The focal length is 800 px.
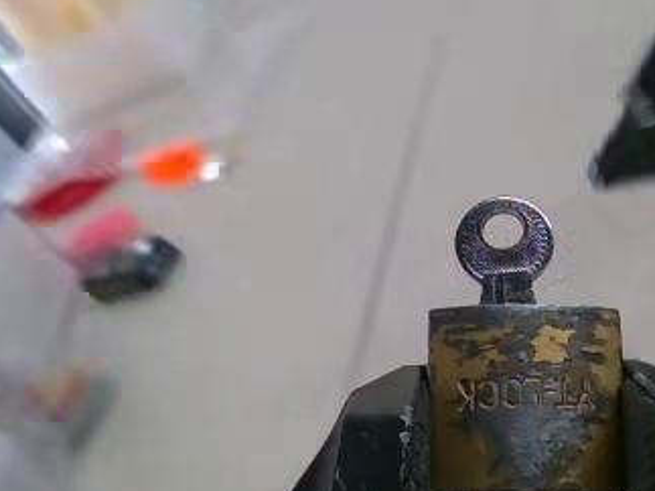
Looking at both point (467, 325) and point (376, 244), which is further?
point (376, 244)

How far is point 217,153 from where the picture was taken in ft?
1.578

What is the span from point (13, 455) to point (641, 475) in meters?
0.271

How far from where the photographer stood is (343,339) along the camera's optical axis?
0.304 m

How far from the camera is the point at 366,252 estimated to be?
0.338 m

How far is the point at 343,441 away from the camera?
7.4 centimetres

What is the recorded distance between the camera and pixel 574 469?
0.086m

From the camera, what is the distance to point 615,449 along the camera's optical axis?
0.283 ft

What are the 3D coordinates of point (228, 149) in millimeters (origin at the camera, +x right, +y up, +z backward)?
(-55, 54, -478)

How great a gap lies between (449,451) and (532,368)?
14 mm

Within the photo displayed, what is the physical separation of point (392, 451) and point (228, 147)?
1.378ft

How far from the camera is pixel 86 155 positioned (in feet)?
1.832

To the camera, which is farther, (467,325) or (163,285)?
(163,285)

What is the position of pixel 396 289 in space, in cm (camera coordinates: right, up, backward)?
(2.7, -1.7, -31.0)

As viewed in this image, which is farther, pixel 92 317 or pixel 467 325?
pixel 92 317

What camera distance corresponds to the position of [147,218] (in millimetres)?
461

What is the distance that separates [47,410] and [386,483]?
0.282 metres

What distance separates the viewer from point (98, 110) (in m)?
0.611

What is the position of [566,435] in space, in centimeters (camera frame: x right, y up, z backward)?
(2.7, -2.2, -8.7)

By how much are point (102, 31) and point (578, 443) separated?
1.805 feet

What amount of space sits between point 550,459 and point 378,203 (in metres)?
0.275
